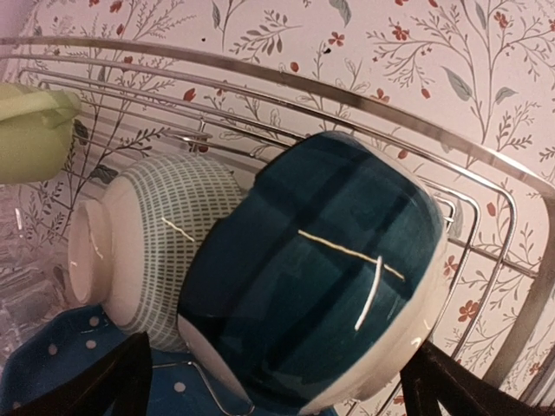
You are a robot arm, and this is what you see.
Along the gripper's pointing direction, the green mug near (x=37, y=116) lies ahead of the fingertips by 103 mm.
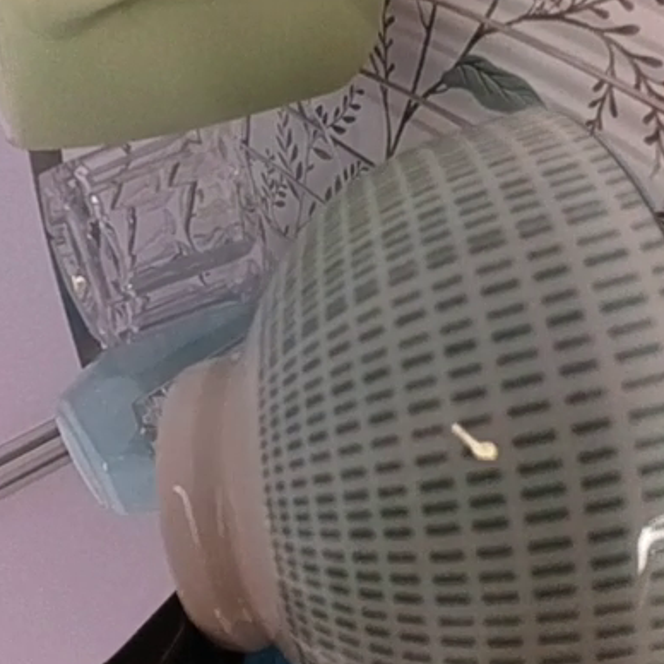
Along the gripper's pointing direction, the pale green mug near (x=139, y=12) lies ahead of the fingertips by 56 mm.
